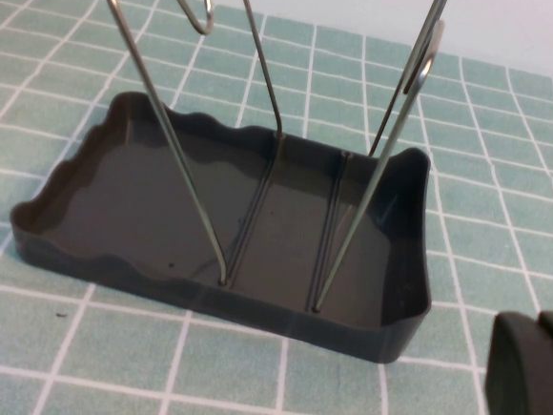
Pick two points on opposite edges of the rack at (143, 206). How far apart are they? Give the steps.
True span ≈ 22.2 cm
Edge pixels: (87, 134), (428, 162)
Apparent span = √((428 − 87)² + (162 − 134)²) = 342 px
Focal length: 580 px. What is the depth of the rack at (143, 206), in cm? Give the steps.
Depth = focal length × true span ÷ apparent span = 580 × 22.2 ÷ 342 = 37.6 cm
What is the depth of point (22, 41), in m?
0.46
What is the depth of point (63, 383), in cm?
26.4
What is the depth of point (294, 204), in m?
0.39
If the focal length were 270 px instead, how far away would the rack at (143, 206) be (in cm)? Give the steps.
Depth = focal length × true span ÷ apparent span = 270 × 22.2 ÷ 342 = 17.5 cm
